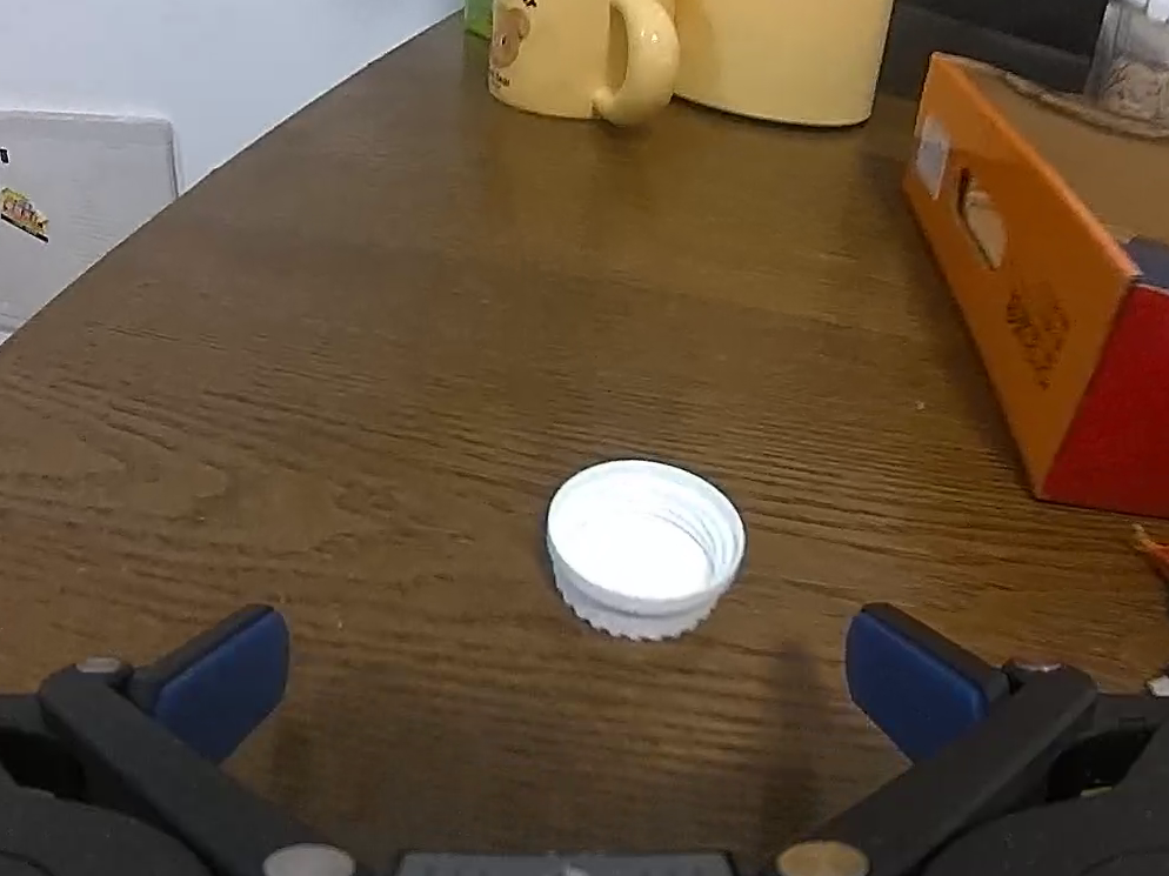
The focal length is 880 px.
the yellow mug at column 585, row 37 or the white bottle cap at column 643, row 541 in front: The white bottle cap
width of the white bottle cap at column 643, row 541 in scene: 4.1 cm
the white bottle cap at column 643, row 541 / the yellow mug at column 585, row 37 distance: 29.5 cm
